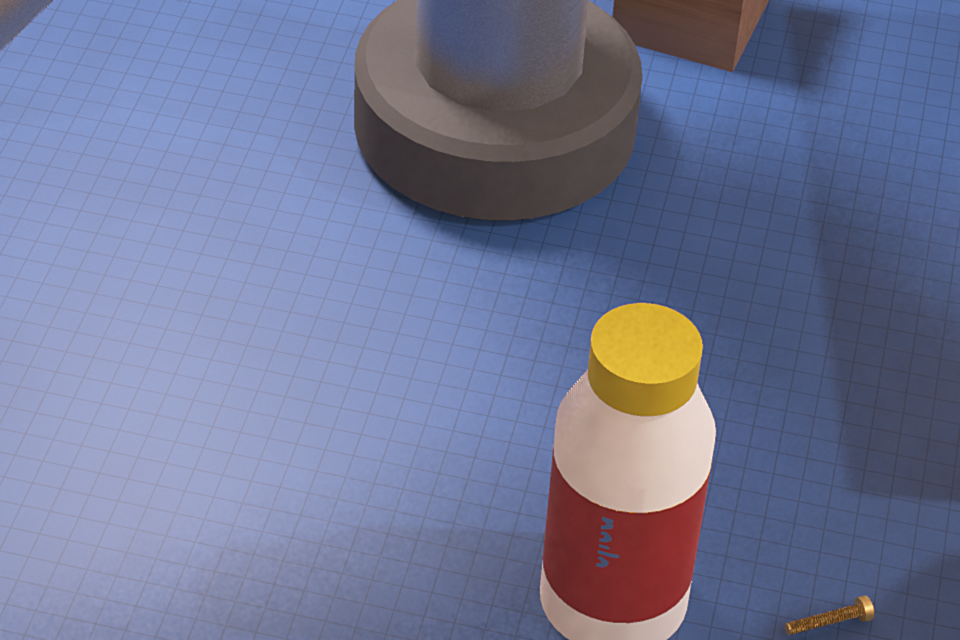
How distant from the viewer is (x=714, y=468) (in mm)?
764

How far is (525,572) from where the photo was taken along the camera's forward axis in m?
0.732

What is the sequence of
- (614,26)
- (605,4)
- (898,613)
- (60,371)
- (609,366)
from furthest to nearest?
(605,4) → (614,26) → (60,371) → (898,613) → (609,366)

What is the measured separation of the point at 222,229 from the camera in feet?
2.727

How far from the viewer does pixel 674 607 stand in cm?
70.7

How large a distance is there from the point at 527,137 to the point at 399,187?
0.052 metres

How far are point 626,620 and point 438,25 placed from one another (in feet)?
0.738

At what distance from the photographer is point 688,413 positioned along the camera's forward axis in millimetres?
656

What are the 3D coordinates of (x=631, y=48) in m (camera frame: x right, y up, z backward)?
(0.054, 0.096, -0.856)

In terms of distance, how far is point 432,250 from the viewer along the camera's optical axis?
828 millimetres

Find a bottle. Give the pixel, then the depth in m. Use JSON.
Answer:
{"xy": [628, 481], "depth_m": 0.657}

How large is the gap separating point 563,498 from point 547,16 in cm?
19.5

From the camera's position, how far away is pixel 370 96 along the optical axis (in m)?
0.834

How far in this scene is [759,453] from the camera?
76.9 cm

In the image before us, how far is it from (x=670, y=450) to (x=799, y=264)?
7.59 inches

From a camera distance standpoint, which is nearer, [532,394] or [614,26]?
[532,394]

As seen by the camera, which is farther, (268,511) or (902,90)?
(902,90)

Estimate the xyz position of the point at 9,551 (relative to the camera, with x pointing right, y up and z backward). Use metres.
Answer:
(-0.142, -0.070, -0.729)
